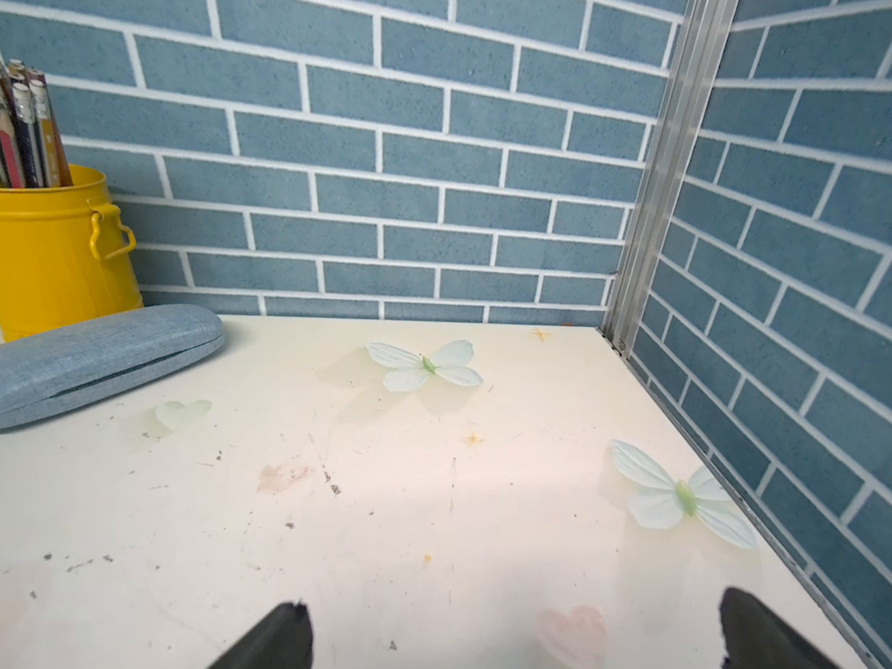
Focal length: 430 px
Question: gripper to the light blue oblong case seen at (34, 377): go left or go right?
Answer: Left

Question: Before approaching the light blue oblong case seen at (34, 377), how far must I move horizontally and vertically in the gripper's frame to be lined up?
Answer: 30.2 cm left and 3.6 cm down

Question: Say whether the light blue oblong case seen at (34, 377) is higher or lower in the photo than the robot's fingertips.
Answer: Higher

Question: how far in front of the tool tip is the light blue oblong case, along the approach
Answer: ~17.5 cm

